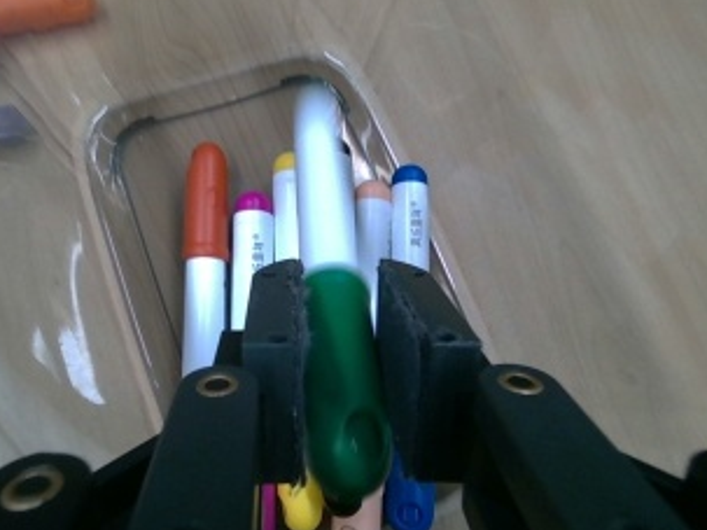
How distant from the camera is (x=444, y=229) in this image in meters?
0.222

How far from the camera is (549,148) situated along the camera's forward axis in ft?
0.799

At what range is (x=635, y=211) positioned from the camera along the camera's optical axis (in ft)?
0.802

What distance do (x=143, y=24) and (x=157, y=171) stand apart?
72mm

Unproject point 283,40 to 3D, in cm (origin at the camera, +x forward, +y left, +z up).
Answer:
(22.9, 3.2, 10.2)

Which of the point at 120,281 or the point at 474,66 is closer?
the point at 120,281

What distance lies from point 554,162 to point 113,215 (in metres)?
0.194

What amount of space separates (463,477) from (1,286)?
18.1 centimetres

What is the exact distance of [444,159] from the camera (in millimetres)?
231

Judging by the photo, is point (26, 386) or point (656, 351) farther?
point (656, 351)

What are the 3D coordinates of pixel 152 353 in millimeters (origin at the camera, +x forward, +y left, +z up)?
(184, 76, -34)

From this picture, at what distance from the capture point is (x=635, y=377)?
223 mm

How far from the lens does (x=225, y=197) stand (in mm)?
189

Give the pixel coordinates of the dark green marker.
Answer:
(339,381)

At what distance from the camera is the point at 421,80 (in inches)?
9.39

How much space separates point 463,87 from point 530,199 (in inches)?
2.38

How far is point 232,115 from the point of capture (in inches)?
8.43

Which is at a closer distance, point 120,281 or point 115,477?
point 115,477
